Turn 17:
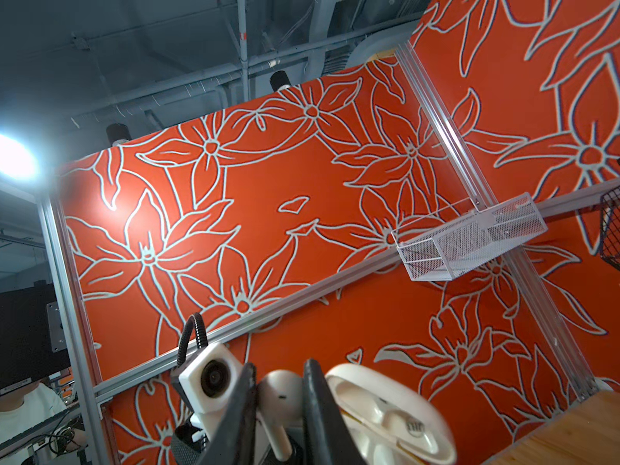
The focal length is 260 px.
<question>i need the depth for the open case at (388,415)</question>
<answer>Close to 11.6 centimetres.</answer>
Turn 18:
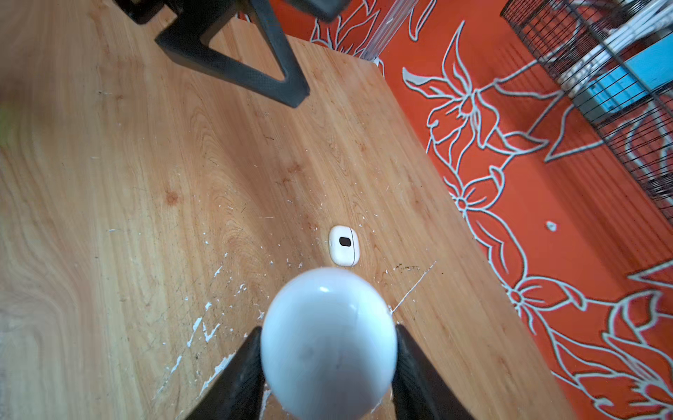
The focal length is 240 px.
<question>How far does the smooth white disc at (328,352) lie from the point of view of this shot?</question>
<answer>7.7 centimetres from the camera.</answer>
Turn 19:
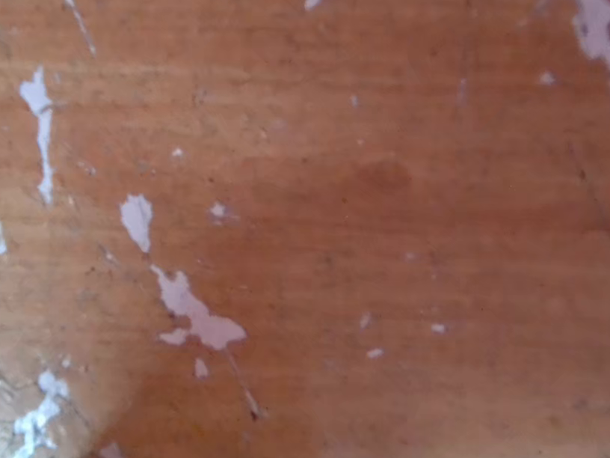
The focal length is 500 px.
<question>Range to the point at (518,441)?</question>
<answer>Roughly 11.0 centimetres.</answer>
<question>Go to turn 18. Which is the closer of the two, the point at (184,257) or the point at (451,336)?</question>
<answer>The closer one is the point at (184,257).</answer>
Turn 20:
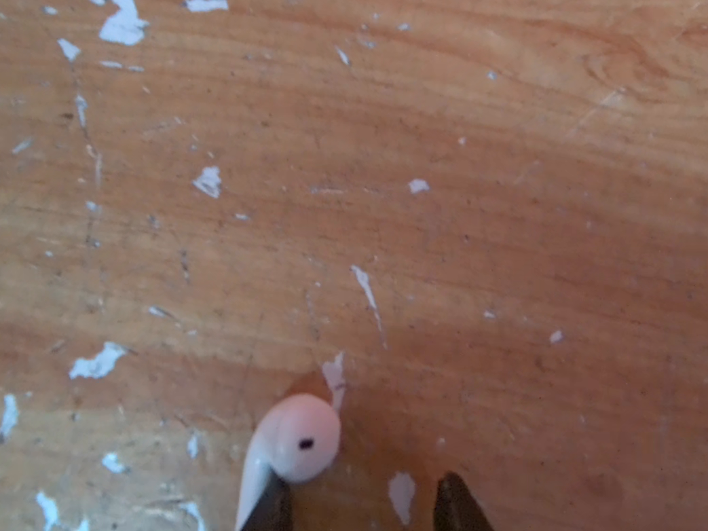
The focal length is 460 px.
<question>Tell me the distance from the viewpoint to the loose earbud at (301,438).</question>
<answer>Depth: 9.9 centimetres.</answer>
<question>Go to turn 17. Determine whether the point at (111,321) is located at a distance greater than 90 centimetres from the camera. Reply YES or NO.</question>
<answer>NO</answer>
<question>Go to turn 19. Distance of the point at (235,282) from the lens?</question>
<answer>The depth is 9.5 centimetres.</answer>
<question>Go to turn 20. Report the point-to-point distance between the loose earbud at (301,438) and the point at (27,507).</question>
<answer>I get 5.9 centimetres.</answer>
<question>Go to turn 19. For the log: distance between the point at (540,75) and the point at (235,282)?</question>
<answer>approx 6.6 centimetres</answer>
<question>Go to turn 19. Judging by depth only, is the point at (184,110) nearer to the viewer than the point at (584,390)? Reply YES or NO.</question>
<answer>YES</answer>
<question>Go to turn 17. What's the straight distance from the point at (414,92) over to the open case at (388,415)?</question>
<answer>About 89.7 centimetres.</answer>
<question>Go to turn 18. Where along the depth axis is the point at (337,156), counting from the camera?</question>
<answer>Depth: 43.7 centimetres.</answer>
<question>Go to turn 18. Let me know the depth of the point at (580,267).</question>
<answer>About 47.1 centimetres.</answer>
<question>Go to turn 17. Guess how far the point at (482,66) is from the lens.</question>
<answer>The point at (482,66) sits about 66.0 centimetres away.</answer>
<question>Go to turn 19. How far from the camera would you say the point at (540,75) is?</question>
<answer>The camera is 10.7 centimetres from the point at (540,75).</answer>
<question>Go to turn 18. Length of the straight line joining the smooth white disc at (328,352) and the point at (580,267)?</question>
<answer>Straight line: 64.5 centimetres.</answer>
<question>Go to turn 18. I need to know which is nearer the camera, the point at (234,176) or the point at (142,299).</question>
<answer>the point at (142,299)</answer>
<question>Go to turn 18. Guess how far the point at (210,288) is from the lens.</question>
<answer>Depth: 23.8 centimetres.</answer>
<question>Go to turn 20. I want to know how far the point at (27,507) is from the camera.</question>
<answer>Approximately 10.1 centimetres.</answer>
